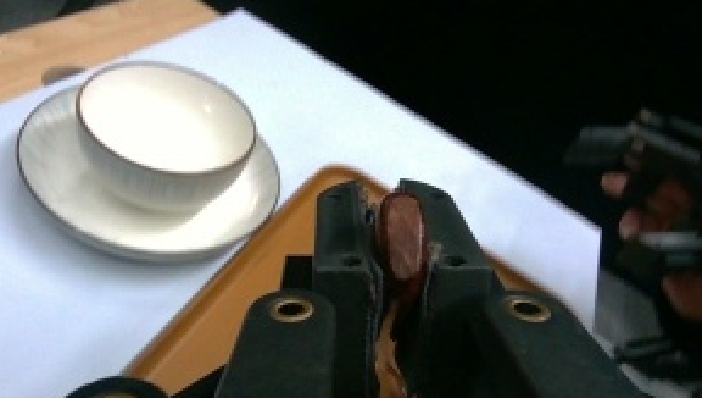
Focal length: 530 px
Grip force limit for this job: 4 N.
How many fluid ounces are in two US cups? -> Two US cups hold 16 US fluid ounces.
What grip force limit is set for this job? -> 4 N
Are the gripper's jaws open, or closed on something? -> Closed on something
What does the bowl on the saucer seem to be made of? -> Glazed ceramic
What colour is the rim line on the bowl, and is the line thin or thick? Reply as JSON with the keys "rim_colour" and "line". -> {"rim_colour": "brown", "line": "thin"}
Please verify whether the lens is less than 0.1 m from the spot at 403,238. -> yes
